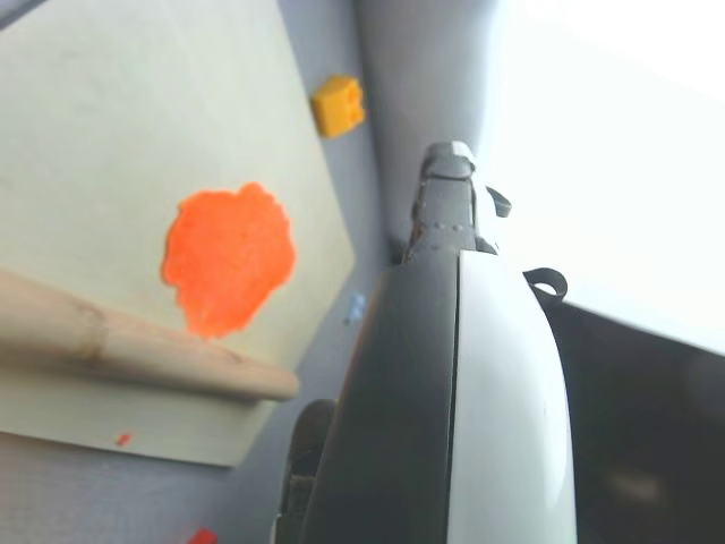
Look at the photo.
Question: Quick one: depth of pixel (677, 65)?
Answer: 0.232m.

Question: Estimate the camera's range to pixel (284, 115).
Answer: 0.224m.

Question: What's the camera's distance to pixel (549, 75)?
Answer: 0.264m.

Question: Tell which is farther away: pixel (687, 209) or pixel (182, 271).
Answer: Pixel (687, 209).

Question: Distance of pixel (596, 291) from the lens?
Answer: 0.461m.

